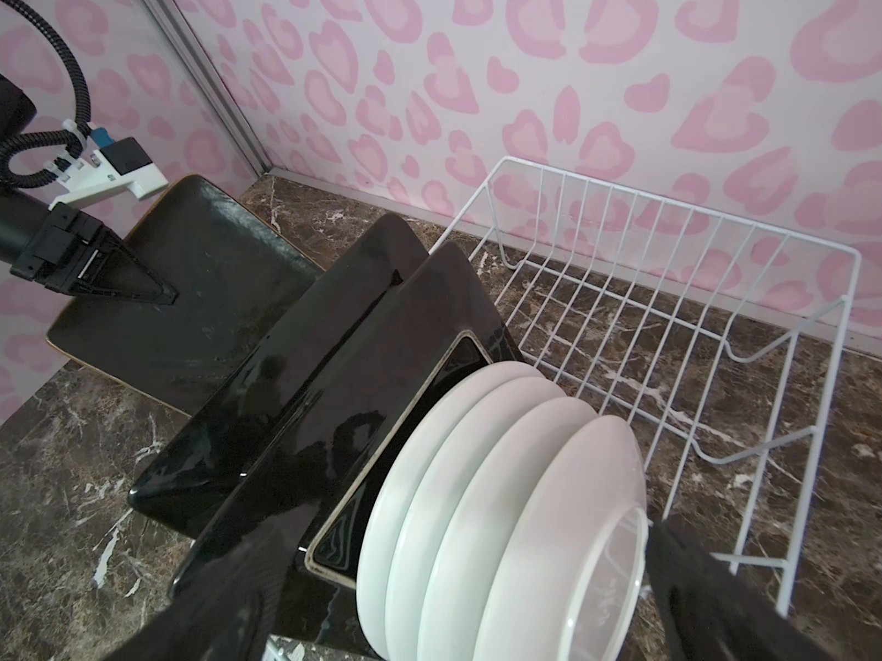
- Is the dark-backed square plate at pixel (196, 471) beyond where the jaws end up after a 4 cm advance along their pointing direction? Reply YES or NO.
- YES.
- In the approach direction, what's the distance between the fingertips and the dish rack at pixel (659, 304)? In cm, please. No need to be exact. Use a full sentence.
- The approach depth from the fingertips to the dish rack at pixel (659, 304) is about 34 cm.
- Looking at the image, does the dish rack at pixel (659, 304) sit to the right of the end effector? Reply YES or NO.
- YES.
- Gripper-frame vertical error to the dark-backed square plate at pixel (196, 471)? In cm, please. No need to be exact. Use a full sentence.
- The up/down offset of the dark-backed square plate at pixel (196, 471) from the tool axis, in gripper coordinates, is 6 cm down.
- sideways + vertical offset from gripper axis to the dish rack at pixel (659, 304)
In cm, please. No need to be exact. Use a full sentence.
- The in-plane displacement from the gripper axis to the dish rack at pixel (659, 304) amounts to 23 cm right and 8 cm down.
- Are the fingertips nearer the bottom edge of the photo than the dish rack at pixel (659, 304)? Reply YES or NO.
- YES.
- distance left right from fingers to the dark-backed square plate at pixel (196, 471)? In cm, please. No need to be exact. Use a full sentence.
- The left/right gap between the gripper fingers and the dark-backed square plate at pixel (196, 471) measures 14 cm left.
